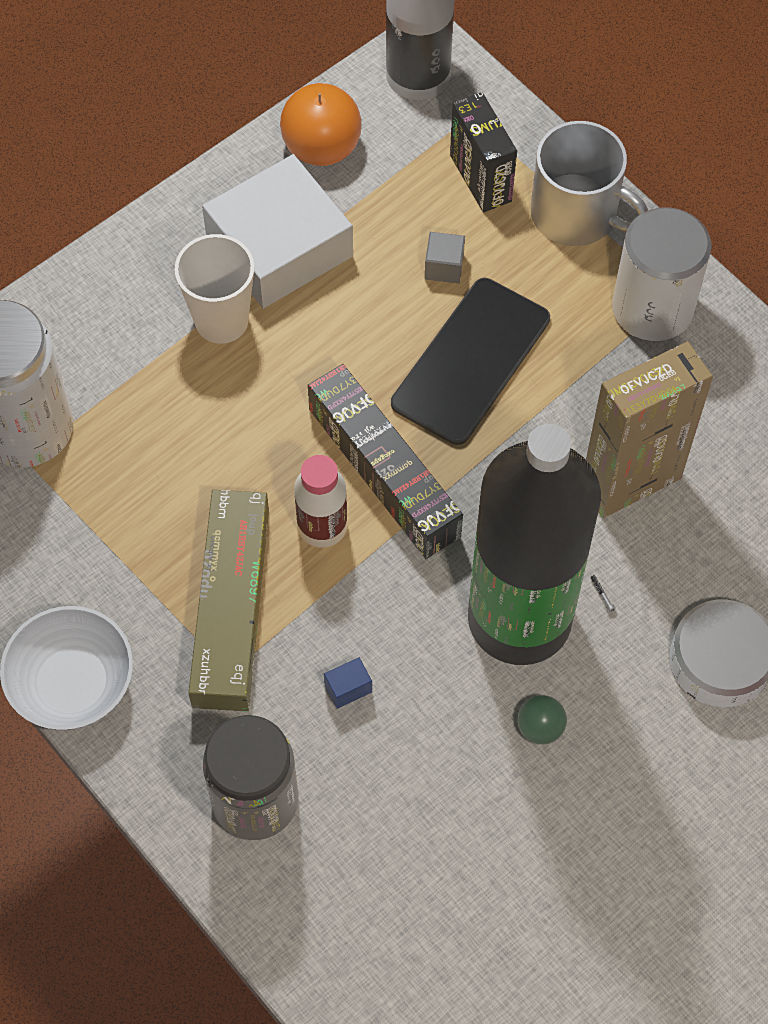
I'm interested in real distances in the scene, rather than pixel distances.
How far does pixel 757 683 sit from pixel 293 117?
665mm

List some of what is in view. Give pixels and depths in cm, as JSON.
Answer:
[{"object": "phone", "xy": [470, 361], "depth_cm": 173.4}]

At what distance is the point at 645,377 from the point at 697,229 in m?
0.21

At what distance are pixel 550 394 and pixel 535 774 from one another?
35.2cm

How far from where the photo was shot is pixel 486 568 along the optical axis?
1.49 metres

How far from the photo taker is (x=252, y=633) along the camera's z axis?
1590 millimetres

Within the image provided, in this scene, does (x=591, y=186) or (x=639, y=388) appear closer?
(x=639, y=388)

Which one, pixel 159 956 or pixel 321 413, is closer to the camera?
pixel 321 413

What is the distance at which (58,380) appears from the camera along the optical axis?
64.12 inches

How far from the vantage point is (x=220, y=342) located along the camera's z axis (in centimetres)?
174.8

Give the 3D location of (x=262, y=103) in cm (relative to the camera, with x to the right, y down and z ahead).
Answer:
(-18.6, -62.7, 299.0)

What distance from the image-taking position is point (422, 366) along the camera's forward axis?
173.1cm

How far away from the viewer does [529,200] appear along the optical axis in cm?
181.9

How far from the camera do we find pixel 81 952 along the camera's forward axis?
242.0 centimetres

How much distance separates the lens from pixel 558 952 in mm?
1513

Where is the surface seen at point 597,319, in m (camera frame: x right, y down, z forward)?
(0.193, -0.174, 1.763)

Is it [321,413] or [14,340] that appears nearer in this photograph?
[14,340]

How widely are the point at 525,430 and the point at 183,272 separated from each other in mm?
330
